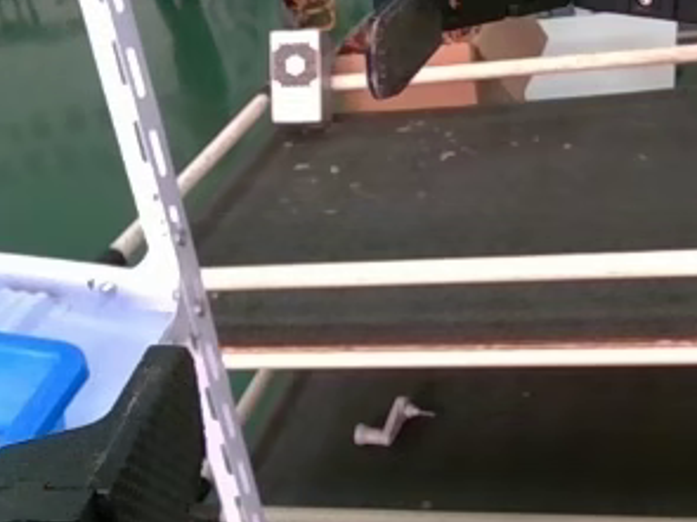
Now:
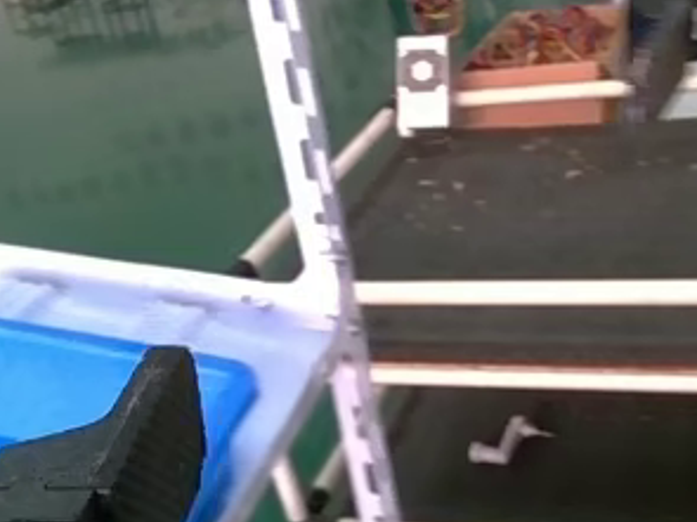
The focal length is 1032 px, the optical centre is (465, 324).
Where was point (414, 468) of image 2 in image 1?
[299, 452]
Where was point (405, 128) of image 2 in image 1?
[278, 117]
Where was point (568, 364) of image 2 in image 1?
[441, 343]
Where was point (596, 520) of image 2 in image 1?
[480, 496]
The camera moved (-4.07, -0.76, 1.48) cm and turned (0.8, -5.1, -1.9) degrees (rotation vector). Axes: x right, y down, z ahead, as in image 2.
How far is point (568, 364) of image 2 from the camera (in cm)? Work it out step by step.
Match in image 1: (441, 343)
Lens distortion: small
With the camera's turn undone = (441, 343) rotated by (-0.8, 5.1, 1.9) degrees = (532, 358)
Shift in x = 532 - 568 = -36 px
Pixels from centre = 532 - 465 = 67 px
Depth = (focal length × move right - pixels from centre × move ahead) / shift = (1032 × (-4.07) - 67 × 1.48) / (-36) = (-4200.24 - 99.16) / (-36) = -4299.4 / (-36) = 119.4 cm
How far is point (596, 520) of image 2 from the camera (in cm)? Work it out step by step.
Match in image 1: (480, 496)
Lens distortion: small
With the camera's turn undone = (480, 496) rotated by (-0.8, 5.1, 1.9) degrees = (566, 514)
Shift in x = 566 - 596 = -30 px
Pixels from centre = 566 - 465 = 101 px
Depth = (focal length × move right - pixels from centre × move ahead) / shift = (1032 × (-4.07) - 101 × 1.48) / (-30) = (-4200.24 - 149.48) / (-30) = -4349.72 / (-30) = 145.0 cm
